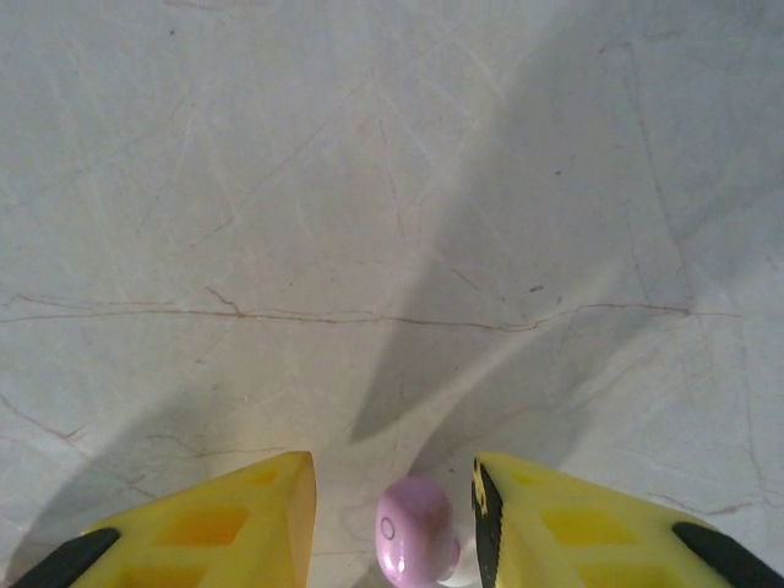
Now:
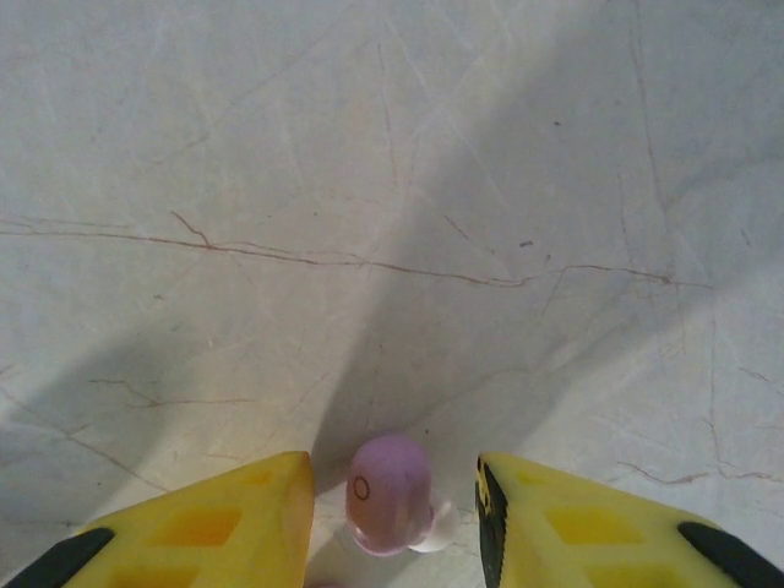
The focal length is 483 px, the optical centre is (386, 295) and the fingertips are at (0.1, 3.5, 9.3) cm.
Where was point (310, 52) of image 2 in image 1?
[318, 136]
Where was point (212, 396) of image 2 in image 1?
[250, 445]
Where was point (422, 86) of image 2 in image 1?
[423, 153]
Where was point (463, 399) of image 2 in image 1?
[486, 439]
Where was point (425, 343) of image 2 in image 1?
[444, 388]
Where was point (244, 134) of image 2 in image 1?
[264, 214]
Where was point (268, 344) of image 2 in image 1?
[298, 397]
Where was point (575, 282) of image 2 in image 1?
[589, 321]
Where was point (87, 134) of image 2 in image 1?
[133, 228]
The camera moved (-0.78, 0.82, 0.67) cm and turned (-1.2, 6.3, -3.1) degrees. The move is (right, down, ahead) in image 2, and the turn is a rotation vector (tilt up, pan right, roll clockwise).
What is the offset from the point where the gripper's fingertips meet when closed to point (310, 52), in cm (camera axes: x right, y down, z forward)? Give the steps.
Same point in image 1: (318, 136)
Lens distortion: small
Without the rotation = (318, 136) rotated by (1.2, -6.3, 3.1) degrees = (271, 116)
Disparity in y = 116 − 52 = 64 px
Pixels from centre = 116 − 295 = -179 px
Depth = (focal length × move down − pixels from centre × move ahead) / disparity = (483 × 0.82 − (-179) × 0.67) / 64 = (396.06 − (-119.93)) / 64 = 515.99 / 64 = 8.1 cm
Right of the camera = (x − centre x) × depth / focal length = (310 − 386) × 8.1 / 483 = -1.3 cm
Down from the camera = (y − centre y) × depth / focal length = (52 − 295) × 8.1 / 483 = -4.1 cm
Offset = (right, down, depth) − fingertips = (-1.3, -4.1, 8.1) − (0.1, 3.5, 9.3) = (-1.4, -7.6, -1.2) cm
If I closed now, would that point be between the fingertips? no
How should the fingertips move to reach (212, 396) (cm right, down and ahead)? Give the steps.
Same point in image 1: (250, 445)
Lens distortion: small
Without the rotation = (250, 445) rotated by (1.2, -6.3, 3.1) degrees = (184, 430)
Disparity in y = 430 − 396 = 34 px
Pixels from centre = 430 − 295 = 135 px
Depth = (focal length × move down − pixels from centre × move ahead) / disparity = (483 × 0.82 − 135 × 0.67) / 34 = (396.06 − 90.45) / 34 = 305.61 / 34 = 9.0 cm
Right of the camera = (x − centre x) × depth / focal length = (212 − 386) × 9.0 / 483 = -3.2 cm
Down from the camera = (y − centre y) × depth / focal length = (396 − 295) × 9.0 / 483 = 1.9 cm
Offset = (right, down, depth) − fingertips = (-3.2, 1.9, 9.0) − (0.1, 3.5, 9.3) = (-3.3, -1.6, -0.3) cm
If I closed now, would that point be between the fingertips? maybe
